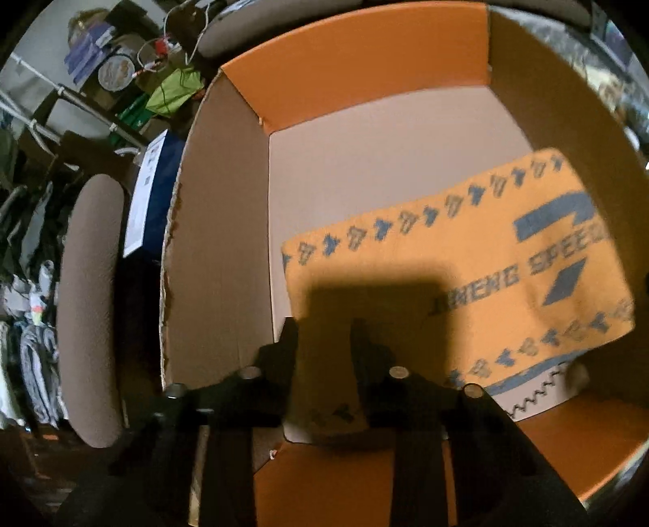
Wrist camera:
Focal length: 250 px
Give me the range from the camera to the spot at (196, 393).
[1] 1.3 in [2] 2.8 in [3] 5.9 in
[2]
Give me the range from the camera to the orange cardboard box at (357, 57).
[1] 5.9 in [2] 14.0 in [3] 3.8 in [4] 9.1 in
[1]
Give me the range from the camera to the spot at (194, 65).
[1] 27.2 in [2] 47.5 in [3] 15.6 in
[1]
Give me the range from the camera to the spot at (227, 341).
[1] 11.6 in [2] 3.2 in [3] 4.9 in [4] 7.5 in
[3]
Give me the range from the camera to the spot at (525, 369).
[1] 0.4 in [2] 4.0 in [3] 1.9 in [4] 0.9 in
[2]
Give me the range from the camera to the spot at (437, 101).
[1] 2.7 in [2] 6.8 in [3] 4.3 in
[2]
